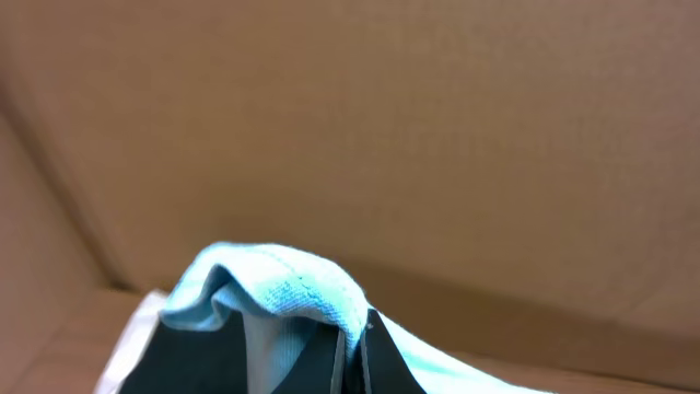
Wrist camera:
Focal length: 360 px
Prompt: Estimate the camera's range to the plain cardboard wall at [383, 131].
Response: 0.359m

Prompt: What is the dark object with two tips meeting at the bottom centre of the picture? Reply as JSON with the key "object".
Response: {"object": "robot gripper"}

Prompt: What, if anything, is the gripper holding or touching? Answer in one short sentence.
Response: The gripper is holding a light blue cloth.

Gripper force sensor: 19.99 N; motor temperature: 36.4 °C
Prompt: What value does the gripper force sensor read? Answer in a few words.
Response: 19.99 N

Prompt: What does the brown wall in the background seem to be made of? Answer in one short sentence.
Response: The brown wall seems to be made of cardboard.

